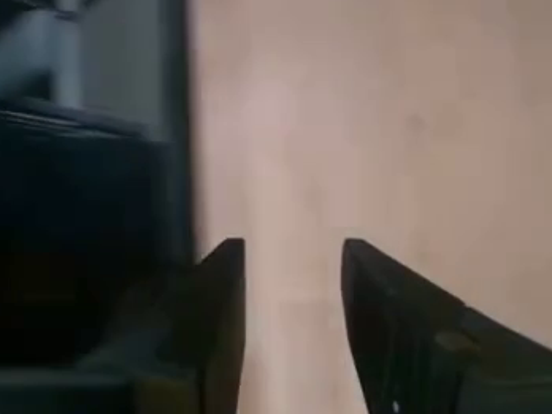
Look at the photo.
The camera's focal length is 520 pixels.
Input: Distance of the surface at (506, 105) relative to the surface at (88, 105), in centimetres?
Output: 32.6 centimeters
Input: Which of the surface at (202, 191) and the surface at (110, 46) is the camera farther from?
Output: the surface at (110, 46)
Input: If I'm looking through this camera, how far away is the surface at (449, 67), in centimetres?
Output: 20.9 centimeters
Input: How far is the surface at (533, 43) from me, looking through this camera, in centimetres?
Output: 18.8 centimeters
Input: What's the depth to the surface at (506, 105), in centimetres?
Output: 19.4 centimeters
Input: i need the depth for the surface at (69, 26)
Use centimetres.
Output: 44.1 centimeters
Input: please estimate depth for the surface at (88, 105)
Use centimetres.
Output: 40.9 centimeters
